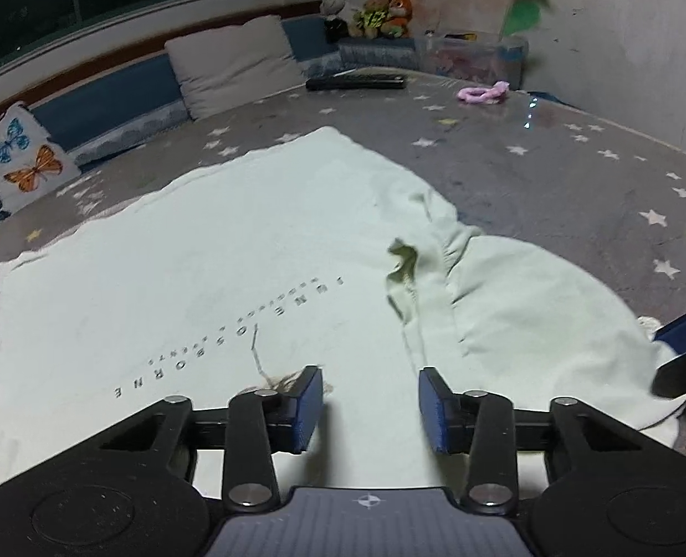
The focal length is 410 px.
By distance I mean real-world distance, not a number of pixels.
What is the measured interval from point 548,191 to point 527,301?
169 millimetres

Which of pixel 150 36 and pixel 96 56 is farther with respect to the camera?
pixel 150 36

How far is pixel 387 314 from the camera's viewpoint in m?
0.220

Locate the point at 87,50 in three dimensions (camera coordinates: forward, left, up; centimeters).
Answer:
(175.9, 149.6, 129.5)

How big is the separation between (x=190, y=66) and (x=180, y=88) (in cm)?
11.4

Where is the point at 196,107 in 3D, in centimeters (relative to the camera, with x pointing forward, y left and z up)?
(165.3, 66.5, 75.8)

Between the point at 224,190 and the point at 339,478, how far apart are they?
0.934 ft

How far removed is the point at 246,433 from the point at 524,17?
5.482ft

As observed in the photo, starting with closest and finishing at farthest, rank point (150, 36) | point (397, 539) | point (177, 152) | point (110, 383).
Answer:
point (397, 539)
point (110, 383)
point (177, 152)
point (150, 36)

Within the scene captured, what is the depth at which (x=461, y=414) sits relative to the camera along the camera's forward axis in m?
0.103

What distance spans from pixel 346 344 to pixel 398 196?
0.140 meters

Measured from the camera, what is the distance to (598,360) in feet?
0.530

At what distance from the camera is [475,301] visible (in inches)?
7.85

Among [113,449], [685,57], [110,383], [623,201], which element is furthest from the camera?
[685,57]

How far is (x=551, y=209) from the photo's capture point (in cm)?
28.8

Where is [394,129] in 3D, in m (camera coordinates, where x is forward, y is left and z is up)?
(0.444, -0.056, 0.169)

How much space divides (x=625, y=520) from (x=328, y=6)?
8.319ft

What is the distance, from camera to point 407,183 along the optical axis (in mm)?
312

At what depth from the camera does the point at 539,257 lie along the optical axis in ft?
0.666

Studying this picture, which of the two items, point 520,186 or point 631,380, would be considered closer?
point 631,380

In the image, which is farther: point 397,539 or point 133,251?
point 133,251

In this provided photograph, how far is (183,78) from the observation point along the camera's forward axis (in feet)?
5.225

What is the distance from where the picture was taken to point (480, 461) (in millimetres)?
71
